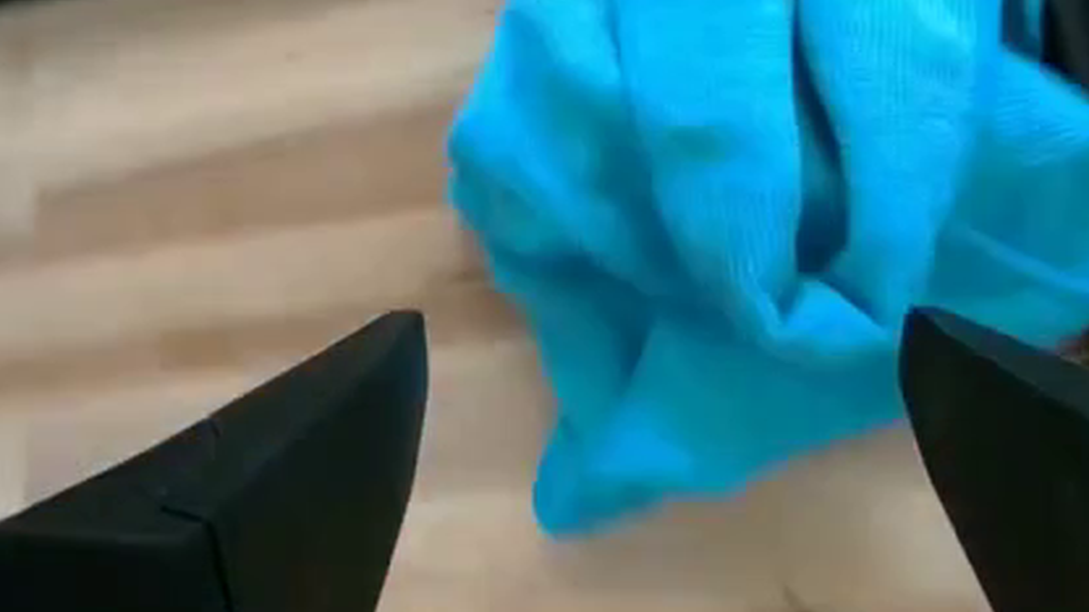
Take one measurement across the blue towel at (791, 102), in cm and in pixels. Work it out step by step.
Real span ~ 15.8 cm
Endpoints: (453, 167), (1029, 58)
Apparent span = sqrt((1029 - 453)**2 + (167 - 58)**2) = 586 px
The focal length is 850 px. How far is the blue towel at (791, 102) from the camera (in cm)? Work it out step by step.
Distance = focal length * real span / apparent span = 850 * 15.8 / 586 = 22.9 cm
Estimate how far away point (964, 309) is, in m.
0.218
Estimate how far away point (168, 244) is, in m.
0.286
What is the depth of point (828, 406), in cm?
22.1
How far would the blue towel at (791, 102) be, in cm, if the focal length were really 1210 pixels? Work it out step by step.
Distance = focal length * real span / apparent span = 1210 * 15.8 / 586 = 32.6 cm
